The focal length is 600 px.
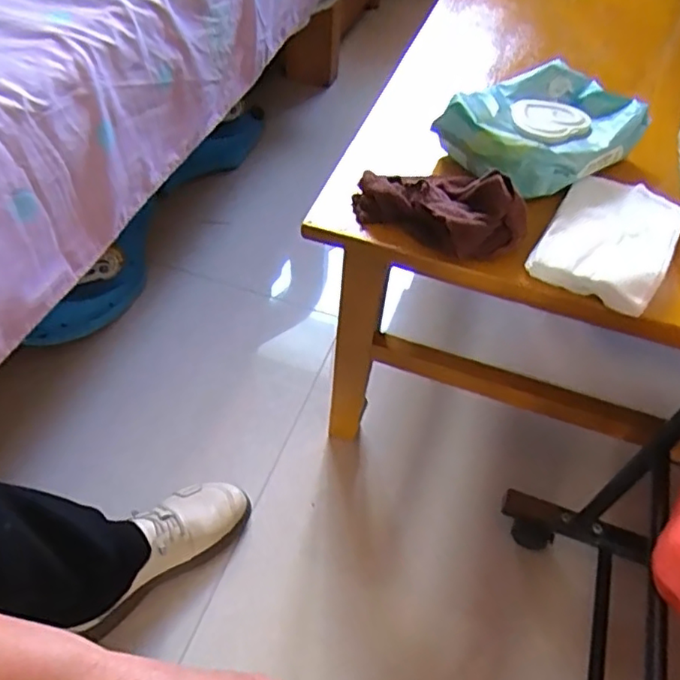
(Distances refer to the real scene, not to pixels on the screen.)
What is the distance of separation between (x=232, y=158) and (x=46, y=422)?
0.705 metres

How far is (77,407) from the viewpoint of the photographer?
0.862m

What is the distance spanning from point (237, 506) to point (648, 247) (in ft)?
1.796

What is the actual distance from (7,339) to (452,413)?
57.6 centimetres

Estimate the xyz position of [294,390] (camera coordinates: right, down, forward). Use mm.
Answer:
(-69, 77, 915)

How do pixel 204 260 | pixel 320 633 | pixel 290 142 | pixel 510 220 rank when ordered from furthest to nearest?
pixel 290 142
pixel 204 260
pixel 320 633
pixel 510 220

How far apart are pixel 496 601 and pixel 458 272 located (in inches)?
17.42

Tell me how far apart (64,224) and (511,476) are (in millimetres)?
665

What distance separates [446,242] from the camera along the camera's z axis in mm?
522

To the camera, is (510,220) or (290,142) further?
(290,142)

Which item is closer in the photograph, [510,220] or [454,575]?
[510,220]

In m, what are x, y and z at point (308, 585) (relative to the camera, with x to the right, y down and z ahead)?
(-0.039, 0.308, 0.760)

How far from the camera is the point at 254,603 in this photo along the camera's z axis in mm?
740

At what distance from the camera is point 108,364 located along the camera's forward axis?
0.909 meters

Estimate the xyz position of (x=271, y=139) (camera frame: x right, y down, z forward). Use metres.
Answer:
(-0.153, -0.444, 1.343)

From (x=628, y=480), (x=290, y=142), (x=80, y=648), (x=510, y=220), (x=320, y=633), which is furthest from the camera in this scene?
(x=290, y=142)

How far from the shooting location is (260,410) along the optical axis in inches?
35.25

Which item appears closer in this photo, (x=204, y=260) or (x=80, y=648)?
(x=80, y=648)

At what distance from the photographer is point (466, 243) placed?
1.677 ft

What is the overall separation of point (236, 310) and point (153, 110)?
34.0 cm

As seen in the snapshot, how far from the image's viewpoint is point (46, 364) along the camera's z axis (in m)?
0.889

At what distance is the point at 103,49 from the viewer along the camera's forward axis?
0.739 metres

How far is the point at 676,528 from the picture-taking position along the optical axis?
0.472 meters
